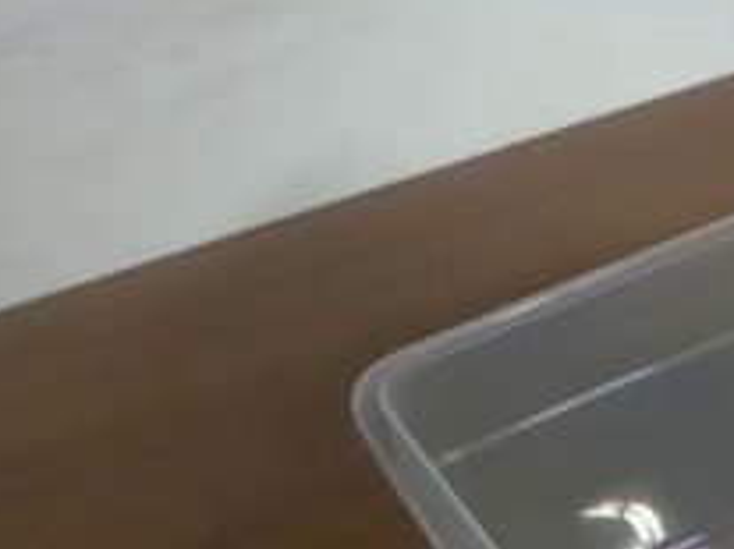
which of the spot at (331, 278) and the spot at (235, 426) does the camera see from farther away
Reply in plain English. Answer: The spot at (331, 278) lies farther out.
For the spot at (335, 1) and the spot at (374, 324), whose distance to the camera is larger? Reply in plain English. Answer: It would be the spot at (335, 1).
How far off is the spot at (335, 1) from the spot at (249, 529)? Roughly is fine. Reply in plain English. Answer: About 12 inches apart.
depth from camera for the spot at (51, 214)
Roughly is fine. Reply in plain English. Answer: 24 inches or so.
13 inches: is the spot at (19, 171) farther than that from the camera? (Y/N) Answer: Y
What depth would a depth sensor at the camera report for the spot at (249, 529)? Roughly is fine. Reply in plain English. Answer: 16 inches.
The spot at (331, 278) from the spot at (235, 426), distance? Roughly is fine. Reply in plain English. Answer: Estimated: 5 inches.
